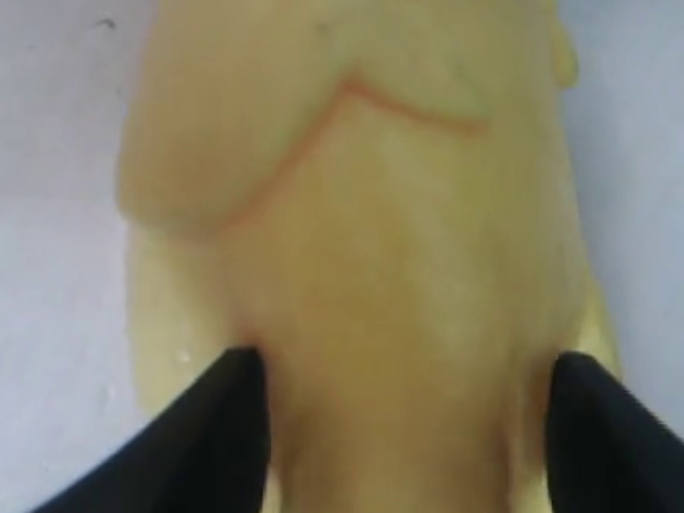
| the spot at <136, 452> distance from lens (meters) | 0.090 |
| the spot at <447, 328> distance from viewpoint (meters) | 0.108 |
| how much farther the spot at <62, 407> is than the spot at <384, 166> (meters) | 0.046 |
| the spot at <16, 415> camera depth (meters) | 0.152 |
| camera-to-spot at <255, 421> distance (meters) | 0.113 |
